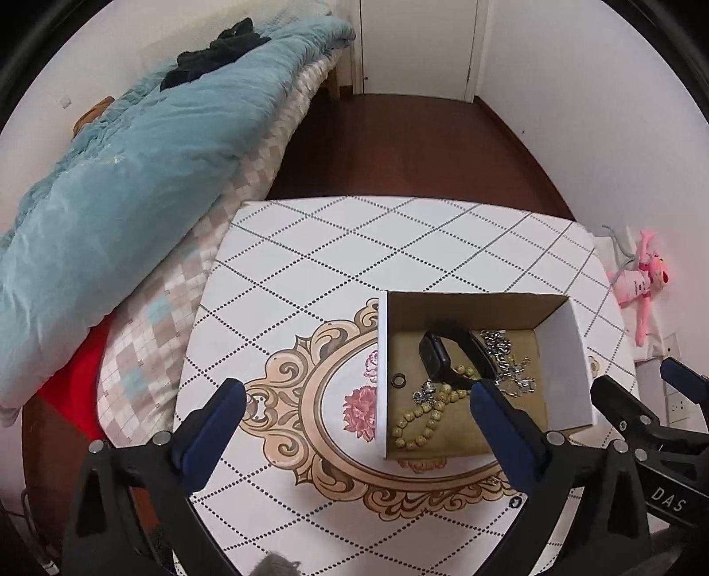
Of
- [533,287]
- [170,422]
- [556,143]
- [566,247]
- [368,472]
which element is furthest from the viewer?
[556,143]

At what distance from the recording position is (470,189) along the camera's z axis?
102.0 cm

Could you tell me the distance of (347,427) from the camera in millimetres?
215

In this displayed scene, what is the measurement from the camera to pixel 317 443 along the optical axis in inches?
8.20

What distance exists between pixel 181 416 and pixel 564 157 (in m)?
1.45

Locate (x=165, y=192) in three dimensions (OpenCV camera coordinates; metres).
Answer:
(-0.217, -0.122, 0.234)

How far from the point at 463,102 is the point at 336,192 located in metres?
1.52

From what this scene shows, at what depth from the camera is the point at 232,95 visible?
318 millimetres

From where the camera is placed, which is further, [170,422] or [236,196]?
[236,196]

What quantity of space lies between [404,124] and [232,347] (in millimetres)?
1537

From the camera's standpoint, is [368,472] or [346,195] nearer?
[368,472]

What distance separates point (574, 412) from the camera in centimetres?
16.3

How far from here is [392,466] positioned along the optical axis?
19.7cm

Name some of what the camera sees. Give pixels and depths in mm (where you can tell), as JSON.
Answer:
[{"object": "teal quilt", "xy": [111, 186]}, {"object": "open cardboard box", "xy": [572, 355], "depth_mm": 179}, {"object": "small black ring", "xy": [515, 503]}, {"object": "tan bead bracelet", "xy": [421, 419]}, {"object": "patterned white table", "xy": [355, 266], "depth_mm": 293}, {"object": "black watch", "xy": [437, 357], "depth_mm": 209}]

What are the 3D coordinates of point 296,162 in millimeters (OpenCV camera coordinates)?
(-277, -638, 1121)

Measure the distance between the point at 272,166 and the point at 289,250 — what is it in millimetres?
260

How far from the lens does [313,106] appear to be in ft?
4.87

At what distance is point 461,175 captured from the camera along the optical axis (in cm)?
106.5
